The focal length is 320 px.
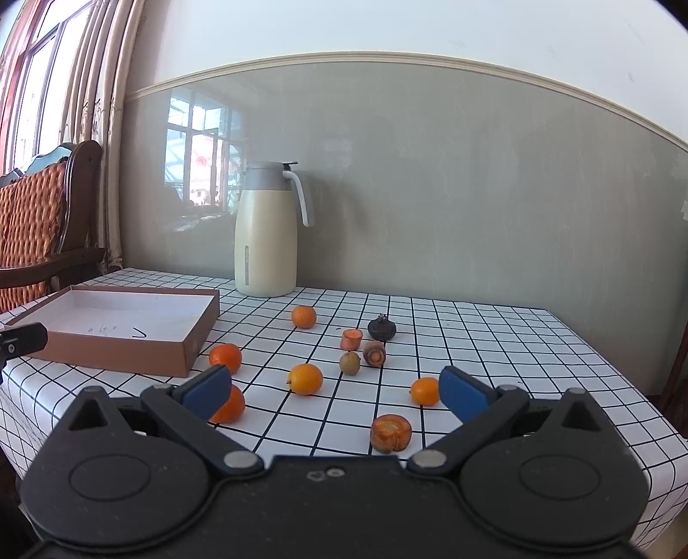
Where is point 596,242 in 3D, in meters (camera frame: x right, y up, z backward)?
(0.651, 0.125, -0.599)

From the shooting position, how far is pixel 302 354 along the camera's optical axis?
42.7 centimetres

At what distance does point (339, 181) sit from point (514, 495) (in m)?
0.714

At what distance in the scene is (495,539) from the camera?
34 millimetres

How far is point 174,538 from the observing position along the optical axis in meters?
0.034

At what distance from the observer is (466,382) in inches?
4.27

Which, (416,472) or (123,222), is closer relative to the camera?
(416,472)

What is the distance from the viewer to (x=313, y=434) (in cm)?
27.1

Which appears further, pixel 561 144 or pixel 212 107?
pixel 212 107

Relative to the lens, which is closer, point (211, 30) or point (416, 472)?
point (416, 472)

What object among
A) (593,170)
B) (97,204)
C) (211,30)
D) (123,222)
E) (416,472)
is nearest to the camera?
(416,472)

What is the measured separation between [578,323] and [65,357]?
1.051 meters

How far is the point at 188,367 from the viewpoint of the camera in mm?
345

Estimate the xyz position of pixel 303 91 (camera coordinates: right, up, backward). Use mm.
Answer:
(-77, 480, -653)

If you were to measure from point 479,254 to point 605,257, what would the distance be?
1.224ft

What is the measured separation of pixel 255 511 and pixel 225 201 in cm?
80.9

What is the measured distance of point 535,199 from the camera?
614 millimetres

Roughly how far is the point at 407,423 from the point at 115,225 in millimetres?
983

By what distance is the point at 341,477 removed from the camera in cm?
5.2

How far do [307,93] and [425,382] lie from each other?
67.9 centimetres

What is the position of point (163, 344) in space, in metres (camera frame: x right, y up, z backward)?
(-0.196, -0.059, -0.324)

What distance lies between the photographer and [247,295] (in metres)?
0.647

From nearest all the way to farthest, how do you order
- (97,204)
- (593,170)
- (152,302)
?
1. (152,302)
2. (593,170)
3. (97,204)
